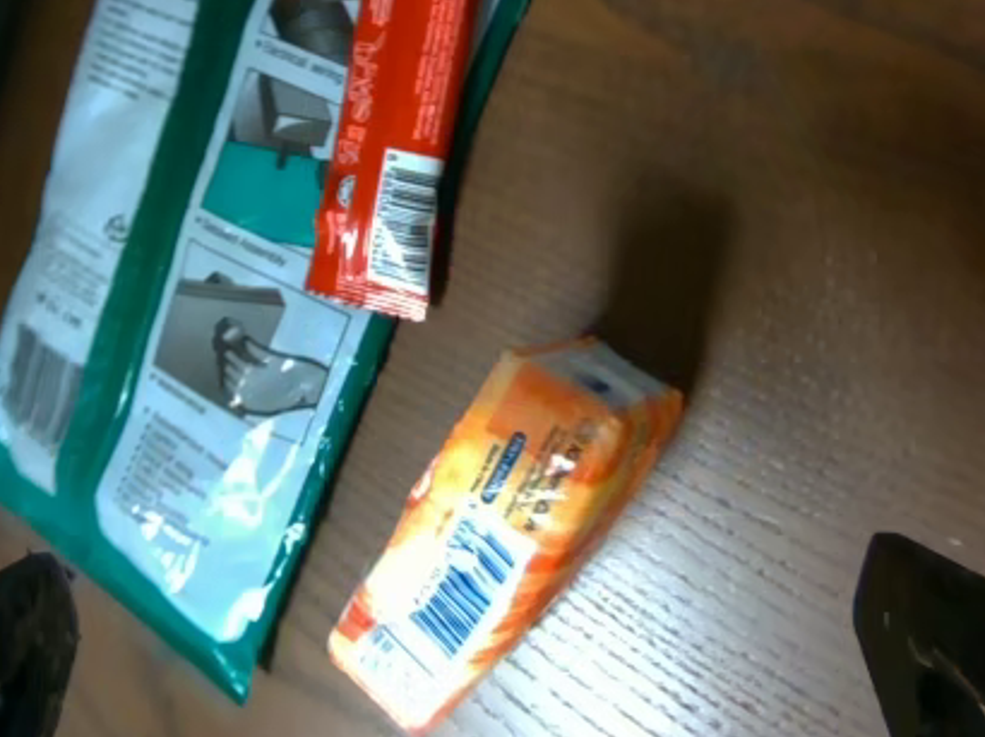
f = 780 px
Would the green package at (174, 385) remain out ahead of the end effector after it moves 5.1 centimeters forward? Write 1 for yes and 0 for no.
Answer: 1
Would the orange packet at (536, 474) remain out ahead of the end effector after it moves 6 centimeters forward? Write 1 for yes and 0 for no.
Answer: 0
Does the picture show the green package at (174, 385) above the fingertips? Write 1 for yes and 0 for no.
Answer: 1
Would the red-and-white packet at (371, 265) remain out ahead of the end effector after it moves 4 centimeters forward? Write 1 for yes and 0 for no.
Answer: 1
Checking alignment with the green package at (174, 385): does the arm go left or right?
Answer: left
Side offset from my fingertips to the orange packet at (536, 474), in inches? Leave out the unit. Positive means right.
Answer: 0.6
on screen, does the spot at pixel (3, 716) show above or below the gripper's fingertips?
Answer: below
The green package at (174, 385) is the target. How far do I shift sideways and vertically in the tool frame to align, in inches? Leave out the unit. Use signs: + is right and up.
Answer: -3.0, -1.3
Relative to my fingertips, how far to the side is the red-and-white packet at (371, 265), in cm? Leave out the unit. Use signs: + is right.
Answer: -1.9
